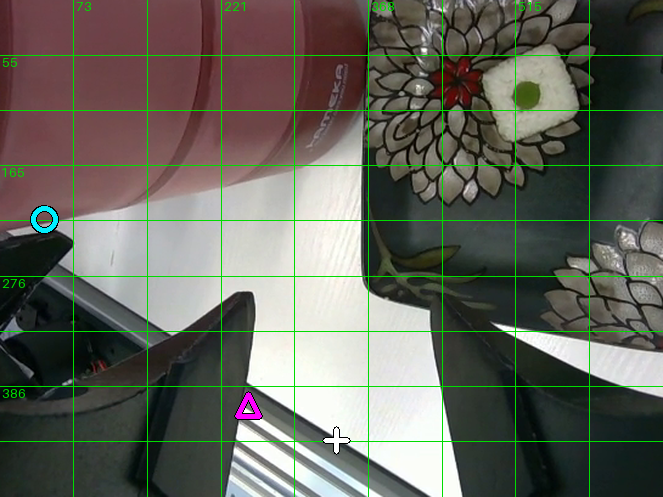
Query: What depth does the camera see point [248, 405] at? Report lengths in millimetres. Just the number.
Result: 423
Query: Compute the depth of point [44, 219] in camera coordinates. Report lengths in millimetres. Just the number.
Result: 161
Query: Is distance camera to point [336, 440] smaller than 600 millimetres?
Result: Yes.
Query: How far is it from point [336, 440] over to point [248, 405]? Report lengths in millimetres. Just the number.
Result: 86
